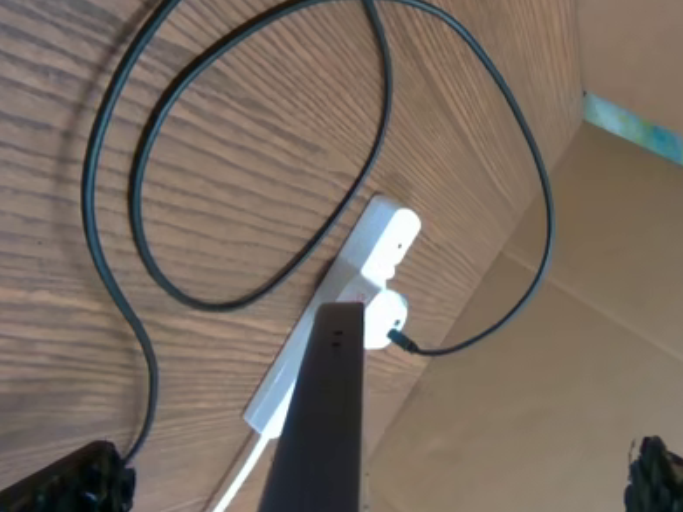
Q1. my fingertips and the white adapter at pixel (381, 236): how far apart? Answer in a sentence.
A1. The white adapter at pixel (381, 236) is 0.321 metres away.

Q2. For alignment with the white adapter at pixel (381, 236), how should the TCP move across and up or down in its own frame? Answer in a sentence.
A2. Aligning the claw with the white adapter at pixel (381, 236) in the tool frame takes 0.003 metres to the left and 0.085 metres down.

